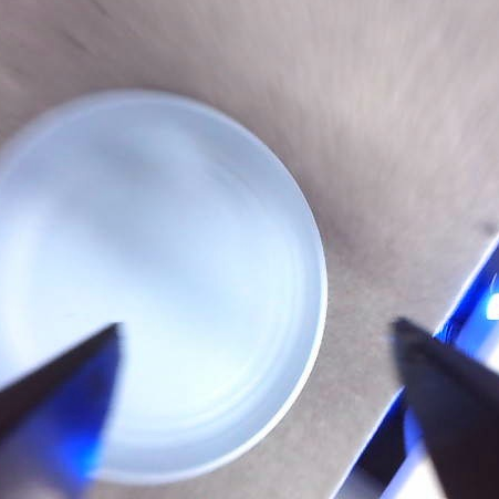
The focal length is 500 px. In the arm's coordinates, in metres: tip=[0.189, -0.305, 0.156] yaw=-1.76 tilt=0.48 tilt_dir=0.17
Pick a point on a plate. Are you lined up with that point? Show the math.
Plate: pixel (139, 279)
Spot straight below the gripper: (308, 315)
Offset right in the image ≈ -0.093 m
Offset up in the image ≈ 0.020 m
Image right, in the arm's axes = (cos(yaw), sin(yaw)) = (cos(-1.76), sin(-1.76)) = (-0.188, -0.982)
Image up, in the arm's axes = (-sin(yaw), cos(yaw)) = (0.982, -0.188)
Move = offset right · image right + offset up · image up = -0.093 · (-0.188, -0.982) + 0.020 · (0.982, -0.188) = (0.037, 0.088) m
Goal = tip + move = (0.189, -0.305) + (0.037, 0.088) = (0.226, -0.217) m
Length of the move = √(0.037² + 0.088²) = 0.095 m
Lined up (within 0.02 m)? 0.095 ≥ 0.02, so no
